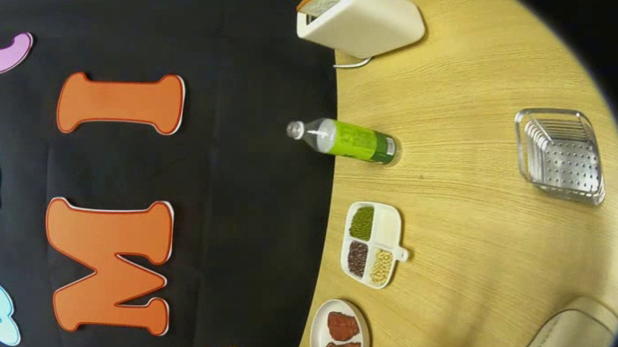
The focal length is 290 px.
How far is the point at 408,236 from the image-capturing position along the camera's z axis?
461mm

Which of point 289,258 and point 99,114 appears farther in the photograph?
point 289,258

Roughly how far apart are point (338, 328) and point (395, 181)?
37.2 cm

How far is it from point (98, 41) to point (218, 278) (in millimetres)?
742

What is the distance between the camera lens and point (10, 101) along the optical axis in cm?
39.1

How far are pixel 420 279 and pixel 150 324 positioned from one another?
614 mm

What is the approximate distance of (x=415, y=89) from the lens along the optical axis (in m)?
0.47

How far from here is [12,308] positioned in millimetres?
342

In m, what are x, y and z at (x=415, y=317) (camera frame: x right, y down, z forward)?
(0.194, 0.239, 0.394)

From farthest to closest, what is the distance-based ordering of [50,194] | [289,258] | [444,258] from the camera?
[289,258] > [50,194] > [444,258]

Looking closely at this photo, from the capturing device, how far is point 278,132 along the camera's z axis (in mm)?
685

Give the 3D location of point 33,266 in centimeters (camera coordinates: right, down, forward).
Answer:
(-62.3, 21.7, 39.5)

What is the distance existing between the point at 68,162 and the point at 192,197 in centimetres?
30.1

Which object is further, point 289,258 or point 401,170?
point 289,258

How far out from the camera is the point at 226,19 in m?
0.64

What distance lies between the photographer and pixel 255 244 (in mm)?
650

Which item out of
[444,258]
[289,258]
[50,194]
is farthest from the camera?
[289,258]

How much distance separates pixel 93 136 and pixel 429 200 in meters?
0.67

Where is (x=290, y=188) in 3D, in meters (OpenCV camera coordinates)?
(-0.044, 0.041, 0.693)

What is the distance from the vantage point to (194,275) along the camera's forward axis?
0.58 m

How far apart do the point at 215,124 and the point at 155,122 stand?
13.4cm

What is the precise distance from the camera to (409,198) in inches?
18.77

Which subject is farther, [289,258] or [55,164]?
[289,258]
